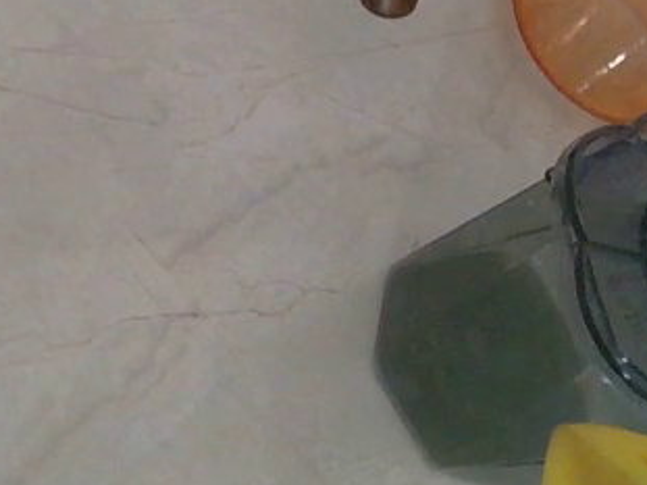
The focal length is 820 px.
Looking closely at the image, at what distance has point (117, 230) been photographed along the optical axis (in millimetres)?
258

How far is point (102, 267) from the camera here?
25.2 centimetres

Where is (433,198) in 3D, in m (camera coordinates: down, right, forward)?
(-0.017, 0.041, 0.319)

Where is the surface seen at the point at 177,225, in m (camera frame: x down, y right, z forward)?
(-0.006, -0.048, 0.268)

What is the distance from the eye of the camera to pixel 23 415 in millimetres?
227

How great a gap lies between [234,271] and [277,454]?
59mm

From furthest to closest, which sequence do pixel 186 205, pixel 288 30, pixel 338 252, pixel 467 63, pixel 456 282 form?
1. pixel 467 63
2. pixel 288 30
3. pixel 338 252
4. pixel 186 205
5. pixel 456 282

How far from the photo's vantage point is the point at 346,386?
0.276 meters

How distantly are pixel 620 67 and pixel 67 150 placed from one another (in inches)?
8.95

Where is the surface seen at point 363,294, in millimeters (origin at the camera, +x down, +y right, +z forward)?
(18, 13, 291)

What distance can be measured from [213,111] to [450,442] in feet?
0.445

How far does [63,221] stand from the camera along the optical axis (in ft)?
0.823

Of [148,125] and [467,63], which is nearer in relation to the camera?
[148,125]

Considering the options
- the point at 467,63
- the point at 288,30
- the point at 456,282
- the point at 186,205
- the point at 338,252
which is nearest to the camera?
the point at 456,282

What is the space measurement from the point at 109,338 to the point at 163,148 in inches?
2.70

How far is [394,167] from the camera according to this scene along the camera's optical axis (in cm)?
31.6

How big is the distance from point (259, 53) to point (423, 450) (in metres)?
0.153

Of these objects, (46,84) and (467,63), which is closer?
(46,84)

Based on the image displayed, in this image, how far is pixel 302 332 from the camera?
27.6 cm

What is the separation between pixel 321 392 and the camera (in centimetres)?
27.1

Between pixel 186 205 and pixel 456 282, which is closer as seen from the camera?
pixel 456 282

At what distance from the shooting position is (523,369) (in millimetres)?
224

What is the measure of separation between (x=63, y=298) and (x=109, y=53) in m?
0.091
